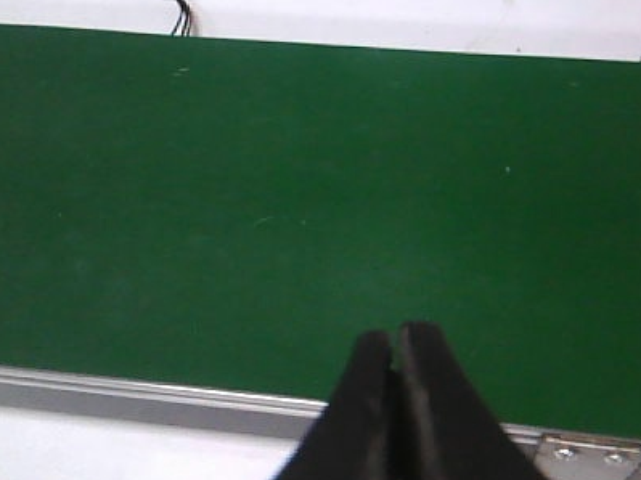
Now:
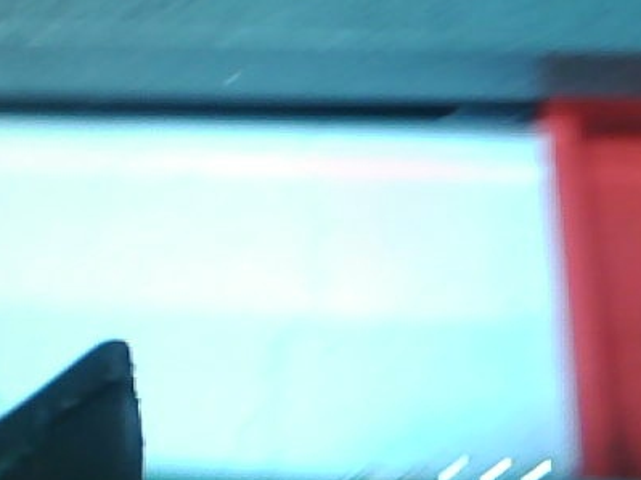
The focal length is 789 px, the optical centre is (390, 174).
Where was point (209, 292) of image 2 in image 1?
[418, 8]
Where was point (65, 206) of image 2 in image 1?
out of view
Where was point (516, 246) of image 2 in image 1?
out of view
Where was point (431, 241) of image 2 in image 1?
out of view
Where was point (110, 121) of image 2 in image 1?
out of view
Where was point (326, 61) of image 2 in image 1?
out of view
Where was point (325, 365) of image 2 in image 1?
hidden
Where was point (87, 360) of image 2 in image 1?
on the gripper
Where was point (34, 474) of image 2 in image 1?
on the gripper
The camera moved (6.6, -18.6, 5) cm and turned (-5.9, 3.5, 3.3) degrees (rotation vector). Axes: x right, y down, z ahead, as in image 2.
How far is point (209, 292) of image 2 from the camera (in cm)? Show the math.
Same point in image 1: (418, 8)
Lens distortion: small
Without the rotation = (418, 8) rotated by (5.9, -3.5, -3.3) degrees = (358, -79)
Parallax in y = -79 - 292 = -371 px
Pixels from centre = -79 - 174 = -253 px
Depth = (focal length · move down - pixels from centre · move ahead) / parallax = (789 · (-18.6) - (-253) · 5) / (-371) = (-14675.4 - (-1265)) / (-371) = -13410.4 / (-371) = 36.1 cm
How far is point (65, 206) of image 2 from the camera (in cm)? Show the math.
Same point in image 1: out of view, so can't triangulate
Estimated depth ≈ 38.4 cm
